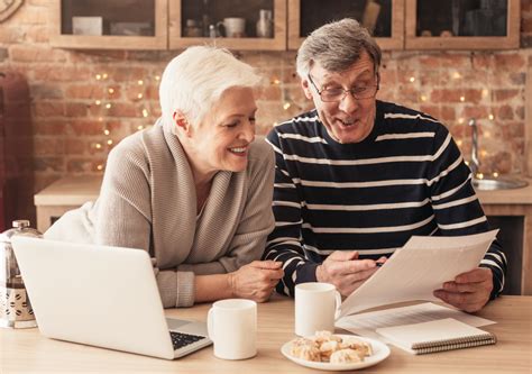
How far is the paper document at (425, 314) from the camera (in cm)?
196.6
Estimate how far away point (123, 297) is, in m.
1.750
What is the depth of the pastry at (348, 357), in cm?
161.8
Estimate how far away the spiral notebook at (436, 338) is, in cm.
179.2
